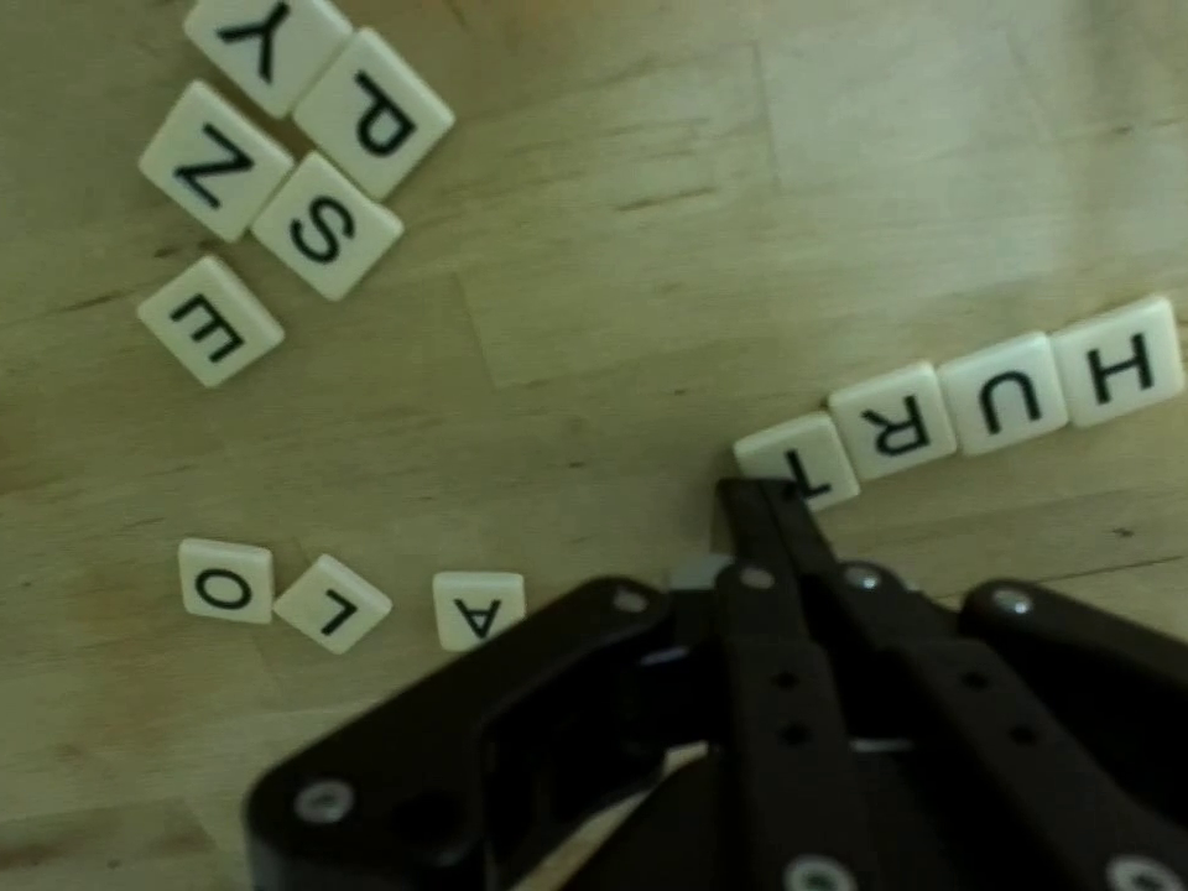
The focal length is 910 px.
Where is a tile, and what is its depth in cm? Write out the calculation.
Pixel: (374, 115)
Opposite edges: (330, 156), (413, 73)
Apparent size = √((413 - 330)² + (156 - 73)²) = 117 px
Physical size ≈ 1.9 cm
Distance = focal length × physical size / apparent size = 910 × 1.9 / 117 = 14.8 cm
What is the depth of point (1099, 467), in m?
0.167
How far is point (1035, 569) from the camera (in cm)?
18.0
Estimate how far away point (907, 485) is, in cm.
17.2
